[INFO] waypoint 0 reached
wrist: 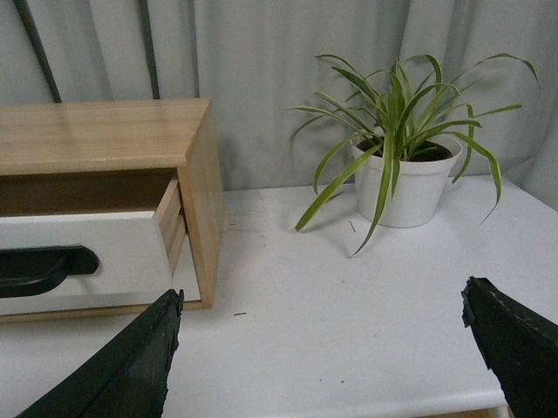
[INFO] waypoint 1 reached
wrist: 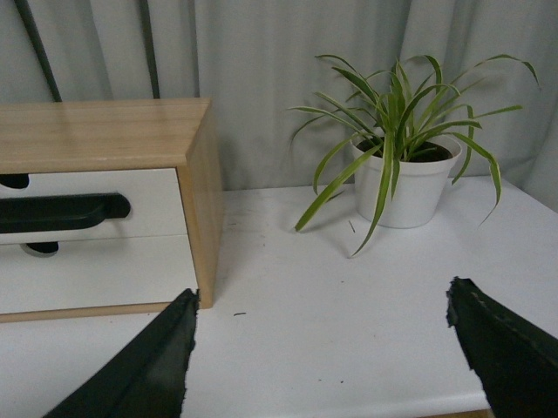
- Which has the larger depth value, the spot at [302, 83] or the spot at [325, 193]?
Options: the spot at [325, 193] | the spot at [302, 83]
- the spot at [302, 83]
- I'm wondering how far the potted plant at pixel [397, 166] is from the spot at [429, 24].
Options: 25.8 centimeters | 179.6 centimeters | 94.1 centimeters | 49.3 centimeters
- 25.8 centimeters
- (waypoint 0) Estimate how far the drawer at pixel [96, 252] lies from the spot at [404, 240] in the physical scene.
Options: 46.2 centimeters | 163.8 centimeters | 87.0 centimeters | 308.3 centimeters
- 46.2 centimeters
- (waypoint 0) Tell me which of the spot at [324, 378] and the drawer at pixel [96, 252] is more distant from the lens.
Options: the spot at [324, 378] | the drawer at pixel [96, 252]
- the spot at [324, 378]
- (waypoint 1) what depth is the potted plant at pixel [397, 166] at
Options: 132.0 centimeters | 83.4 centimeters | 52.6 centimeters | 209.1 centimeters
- 52.6 centimeters
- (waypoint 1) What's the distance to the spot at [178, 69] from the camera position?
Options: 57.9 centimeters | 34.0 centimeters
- 57.9 centimeters
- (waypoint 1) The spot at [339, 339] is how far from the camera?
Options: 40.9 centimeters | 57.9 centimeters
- 40.9 centimeters
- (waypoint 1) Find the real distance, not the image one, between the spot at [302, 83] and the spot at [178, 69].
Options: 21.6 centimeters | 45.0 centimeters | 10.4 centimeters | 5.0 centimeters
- 21.6 centimeters
